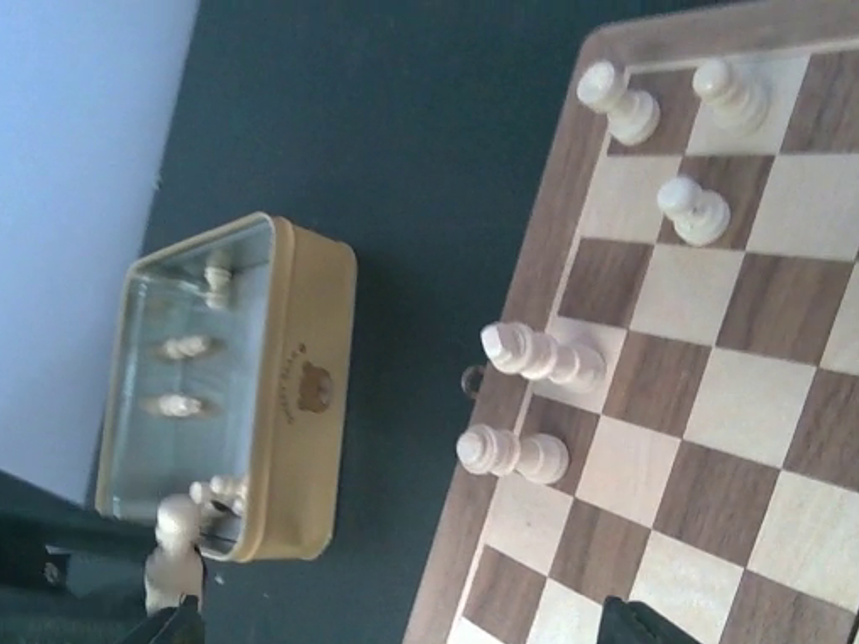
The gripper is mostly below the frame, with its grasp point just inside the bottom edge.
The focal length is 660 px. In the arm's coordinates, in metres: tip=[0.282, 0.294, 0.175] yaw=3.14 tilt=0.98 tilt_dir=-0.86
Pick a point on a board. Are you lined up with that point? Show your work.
Board: pixel (746, 494)
Going straight down, the gripper lands at: (736, 595)
Offset right in the picture ≈ 0.006 m
Offset up in the picture ≈ 0.029 m
Picture right, in the arm's axes = (cos(yaw), sin(yaw)) = (cos(3.14), sin(3.14)) = (-1.000, 0.002)
Picture up, in the arm's axes = (-sin(yaw), cos(yaw)) = (-0.002, -1.000)
Move = offset right · picture right + offset up · picture up = 0.006 · (-1.000, 0.002) + 0.029 · (-0.002, -1.000) = (-0.006, -0.029) m
New position = tip + move = (0.282, 0.294) + (-0.006, -0.029) = (0.276, 0.265) m
Distance to move = √((-0.006)² + (-0.029)²) = 0.030 m
Lined up (within 0.02 m)? 0.030 ≥ 0.02, so no
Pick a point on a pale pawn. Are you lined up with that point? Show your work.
Pale pawn: pixel (633, 110)
Going straight down, the gripper lands at: (736, 595)
Offset right in the picture ≈ -0.010 m
Offset up in the picture ≈ 0.159 m
Picture right, in the arm's axes = (cos(yaw), sin(yaw)) = (cos(3.14), sin(3.14)) = (-1.000, 0.002)
Picture up, in the arm's axes = (-sin(yaw), cos(yaw)) = (-0.002, -1.000)
Move = offset right · picture right + offset up · picture up = -0.010 · (-1.000, 0.002) + 0.159 · (-0.002, -1.000) = (0.010, -0.159) m
New position = tip + move = (0.282, 0.294) + (0.010, -0.159) = (0.292, 0.135) m
Distance to move = √(0.010² + (-0.159)²) = 0.159 m
Lined up (within 0.02 m)? 0.159 ≥ 0.02, so no
